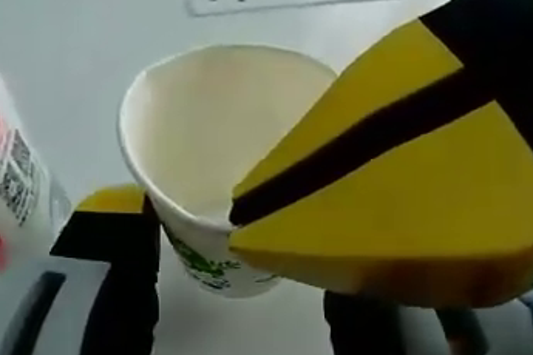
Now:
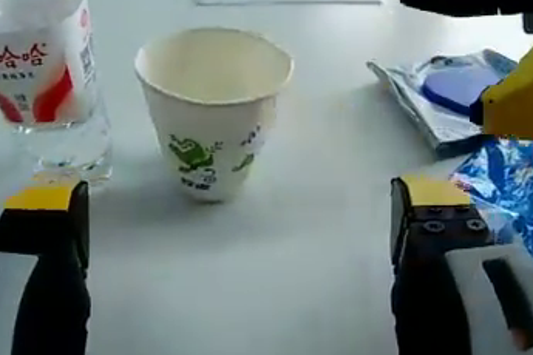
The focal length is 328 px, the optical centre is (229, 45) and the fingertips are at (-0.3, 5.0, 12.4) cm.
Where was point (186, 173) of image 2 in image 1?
[195, 271]
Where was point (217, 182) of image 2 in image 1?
[231, 288]
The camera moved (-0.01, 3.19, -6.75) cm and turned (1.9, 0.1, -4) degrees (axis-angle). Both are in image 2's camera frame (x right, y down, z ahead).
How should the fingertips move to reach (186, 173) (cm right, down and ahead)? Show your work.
In image 1: (195, 271)
Lens distortion: too large to triangulate
Estimated depth ≈ 16.0 cm
Right of the camera ≈ -2.3 cm
Down from the camera ≈ 6.6 cm
From the fingertips = (right, down, depth) - fingertips = (-2.3, 6.6, 16.0) - (-0.3, 5.0, 12.4) = (-2.0, 1.6, 3.6) cm
Would the fingertips close on that exact spot? no
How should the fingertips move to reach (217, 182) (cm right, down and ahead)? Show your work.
In image 1: (231, 288)
Lens distortion: too large to triangulate
Estimated depth ≈ 16.1 cm
Right of the camera ≈ -0.7 cm
Down from the camera ≈ 7.2 cm
From the fingertips = (right, down, depth) - fingertips = (-0.7, 7.2, 16.1) - (-0.3, 5.0, 12.4) = (-0.4, 2.2, 3.7) cm
Would the fingertips close on that exact spot? no
